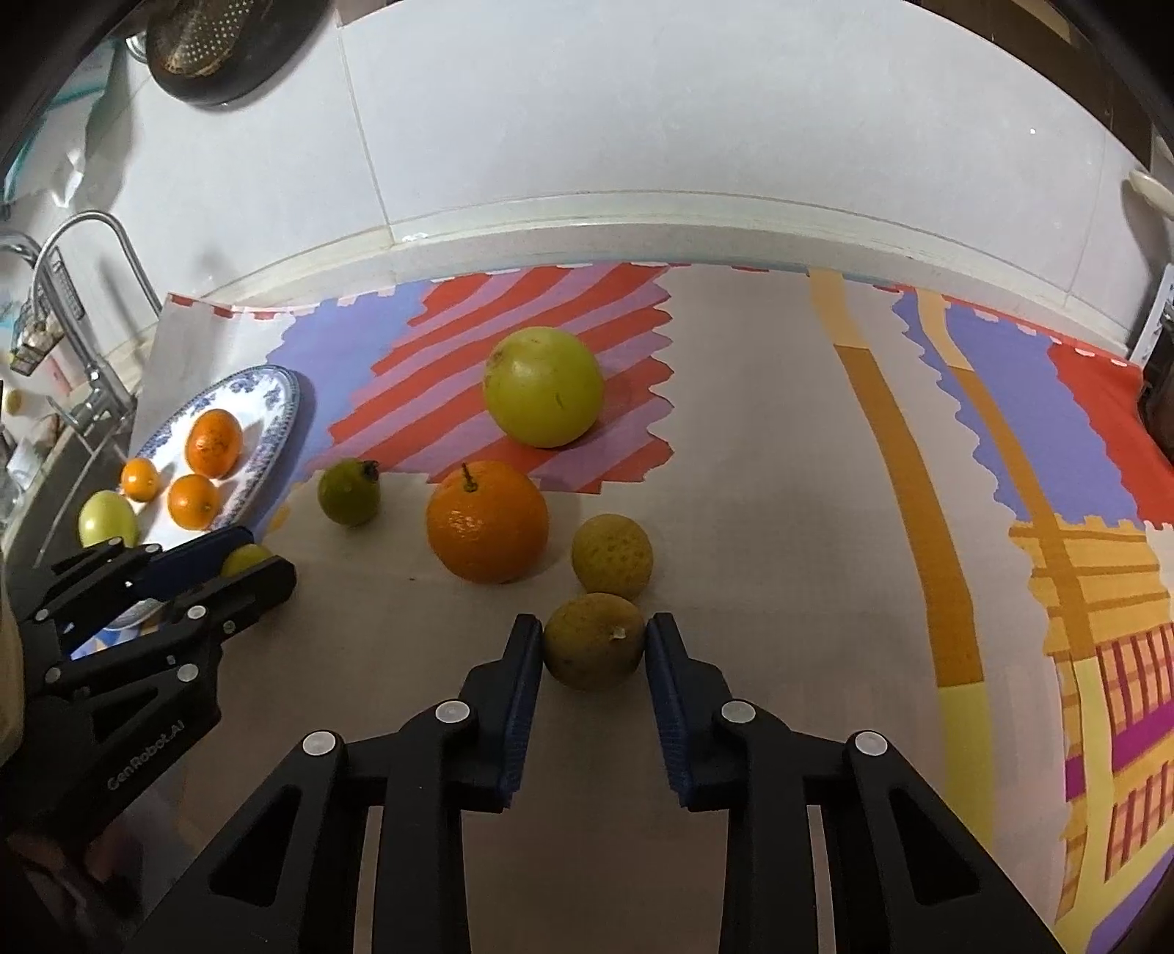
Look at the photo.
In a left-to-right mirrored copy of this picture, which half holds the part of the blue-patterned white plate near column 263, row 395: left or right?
Right
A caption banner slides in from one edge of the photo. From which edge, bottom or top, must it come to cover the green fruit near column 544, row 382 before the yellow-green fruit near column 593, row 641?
Top
